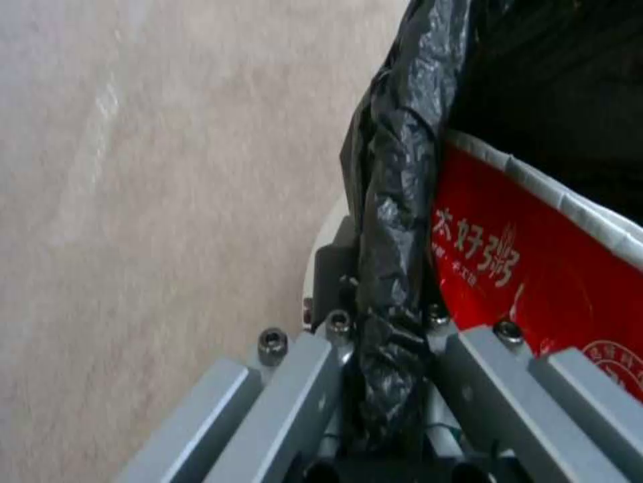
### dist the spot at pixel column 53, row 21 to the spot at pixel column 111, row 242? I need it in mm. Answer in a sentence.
Measured point to point, the spot at pixel column 53, row 21 and the spot at pixel column 111, row 242 are 394 millimetres apart.

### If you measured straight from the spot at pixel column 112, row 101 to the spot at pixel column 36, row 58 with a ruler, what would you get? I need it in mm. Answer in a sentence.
A string stretched from the spot at pixel column 112, row 101 to the spot at pixel column 36, row 58 would measure 183 millimetres.

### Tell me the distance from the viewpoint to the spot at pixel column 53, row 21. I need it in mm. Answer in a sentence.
The z-distance from the camera to the spot at pixel column 53, row 21 is 593 millimetres.

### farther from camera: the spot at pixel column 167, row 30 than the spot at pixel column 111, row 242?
yes

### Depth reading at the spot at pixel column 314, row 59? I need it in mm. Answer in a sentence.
Along the camera's viewing axis, the spot at pixel column 314, row 59 is 519 millimetres out.

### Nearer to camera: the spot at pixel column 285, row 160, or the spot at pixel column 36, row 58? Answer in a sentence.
Comparing how far the spot at pixel column 285, row 160 and the spot at pixel column 36, row 58 are from the camera, the nearer is the spot at pixel column 285, row 160.

